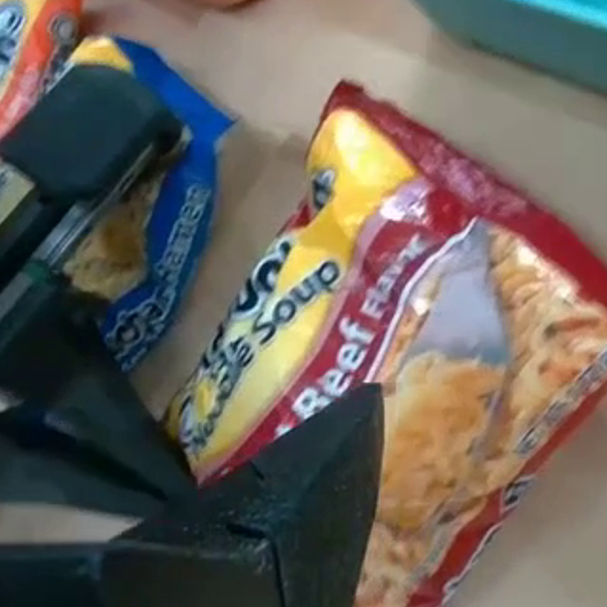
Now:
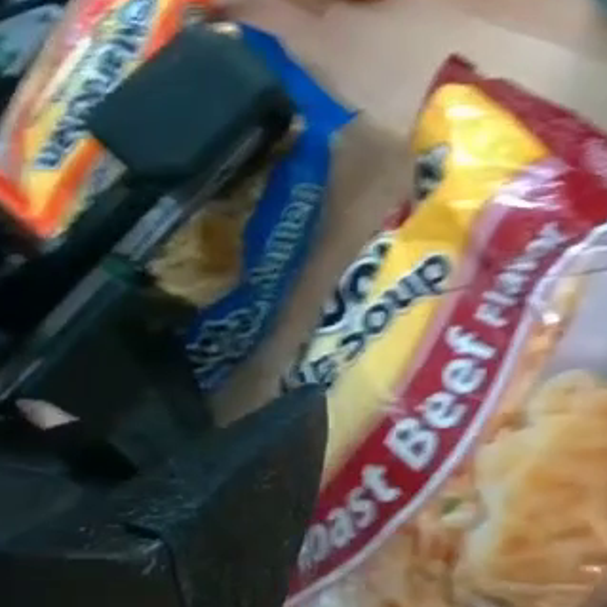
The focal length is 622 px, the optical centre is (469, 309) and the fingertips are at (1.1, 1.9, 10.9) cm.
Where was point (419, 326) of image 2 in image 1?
[318, 318]
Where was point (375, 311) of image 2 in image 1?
[284, 304]
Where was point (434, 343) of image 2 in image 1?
[330, 331]
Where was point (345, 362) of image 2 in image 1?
[260, 345]
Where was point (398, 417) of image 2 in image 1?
[302, 388]
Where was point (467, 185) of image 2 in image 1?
[353, 203]
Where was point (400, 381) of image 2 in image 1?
[305, 361]
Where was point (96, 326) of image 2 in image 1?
[27, 324]
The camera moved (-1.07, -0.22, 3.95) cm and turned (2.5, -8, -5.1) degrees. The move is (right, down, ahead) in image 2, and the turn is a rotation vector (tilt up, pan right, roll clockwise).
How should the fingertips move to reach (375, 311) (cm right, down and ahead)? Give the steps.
Match in image 1: (284, 304)
Lens distortion: too large to triangulate
Depth by eye ≈ 11.9 cm
Right of the camera = (x - centre x) · depth / focal length = (375 - 469) · 11.9 / 622 = -1.8 cm
Down from the camera = (y - centre y) · depth / focal length = (311 - 309) · 11.9 / 622 = 0.0 cm
From the fingertips = (right, down, depth) - fingertips = (-1.8, 0.0, 11.9) - (1.1, 1.9, 10.9) = (-2.9, -1.9, 1.0) cm
Between the fingers? no
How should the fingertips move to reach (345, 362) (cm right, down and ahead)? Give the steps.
Match in image 1: (260, 345)
Lens distortion: small
With the camera's turn undone = (260, 345) rotated by (-2.5, 8, 5.1) degrees = (349, 356)
Disparity in y = 356 - 362 = -6 px, too small to triangulate
Depth by eye ≈ 11.9 cm
Right of the camera = (x - centre x) · depth / focal length = (345 - 469) · 11.9 / 622 = -2.4 cm
Down from the camera = (y - centre y) · depth / focal length = (362 - 309) · 11.9 / 622 = 1.0 cm
From the fingertips = (right, down, depth) - fingertips = (-2.4, 1.0, 11.9) - (1.1, 1.9, 10.9) = (-3.5, -0.9, 1.0) cm
Between the fingers? maybe
